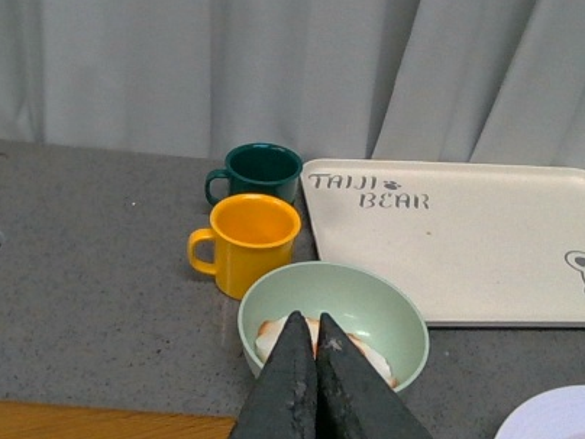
1. Tell which is farther away: pixel (275, 228) or pixel (199, 371).
Pixel (275, 228), it's more distant.
2. Q: distance between pixel (343, 189) and pixel (249, 215)?
roughly 0.189 m
3. From this vantage point, how far off is pixel (230, 325)?
Pixel (230, 325) sits about 0.484 m away.
4. Any idea how far pixel (199, 371) is from pixel (272, 138)?
approx 0.351 m
5. Q: distance between pixel (230, 325) and pixel (552, 22)?
The distance is about 0.463 m.
6. i need the depth for pixel (552, 22)
About 0.630 m.
7. Distance of pixel (249, 215) from camera < 0.25 m?
Nope.
